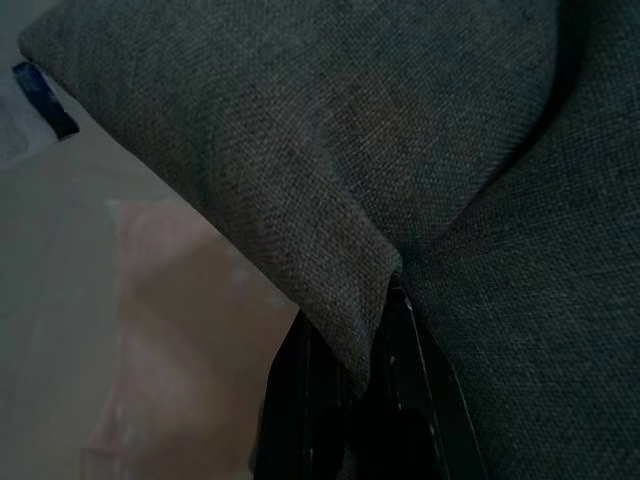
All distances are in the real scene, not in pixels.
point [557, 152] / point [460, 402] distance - 5.3 cm
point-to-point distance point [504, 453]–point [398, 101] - 6.7 cm
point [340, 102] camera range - 7.4 cm
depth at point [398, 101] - 7.7 cm
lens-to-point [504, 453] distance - 7.2 cm
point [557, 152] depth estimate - 8.1 cm
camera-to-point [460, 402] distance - 6.6 cm
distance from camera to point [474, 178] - 8.5 cm
